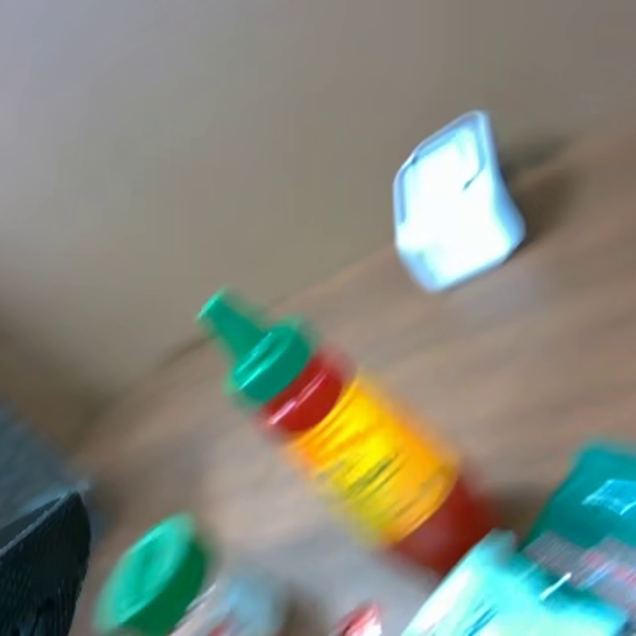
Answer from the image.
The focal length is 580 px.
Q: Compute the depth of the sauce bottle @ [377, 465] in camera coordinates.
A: 9.9 inches
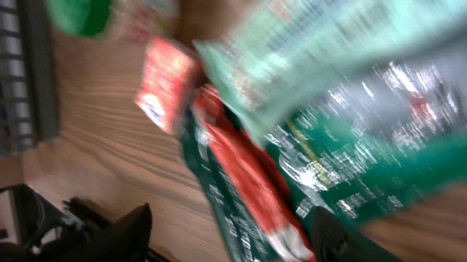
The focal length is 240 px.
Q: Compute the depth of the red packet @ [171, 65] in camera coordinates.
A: 7.9 inches
